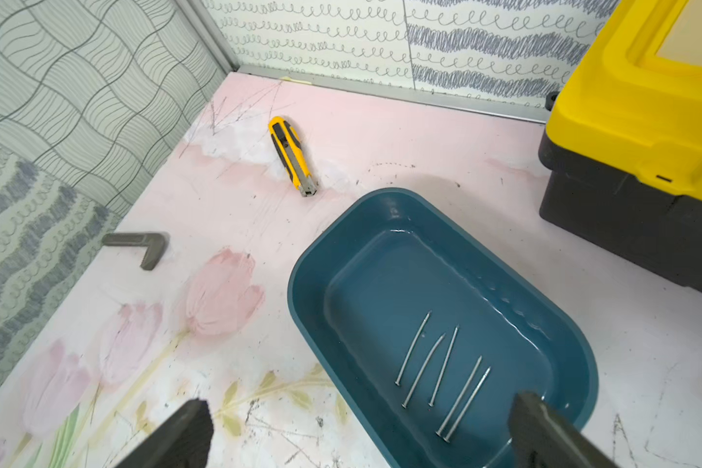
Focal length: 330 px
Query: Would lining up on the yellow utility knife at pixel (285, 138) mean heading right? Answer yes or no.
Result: no
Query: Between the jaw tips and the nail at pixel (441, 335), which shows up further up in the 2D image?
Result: In the 2D image, the nail at pixel (441, 335) appears further up.
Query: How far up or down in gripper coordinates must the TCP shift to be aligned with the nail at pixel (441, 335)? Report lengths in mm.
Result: You'd move 144 millimeters down.
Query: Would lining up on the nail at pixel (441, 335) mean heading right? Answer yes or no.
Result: yes
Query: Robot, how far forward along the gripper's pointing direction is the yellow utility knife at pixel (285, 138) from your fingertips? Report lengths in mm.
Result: Roughly 416 millimeters.
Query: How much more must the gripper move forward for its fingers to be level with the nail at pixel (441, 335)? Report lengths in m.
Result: 0.179 meters along the approach axis.
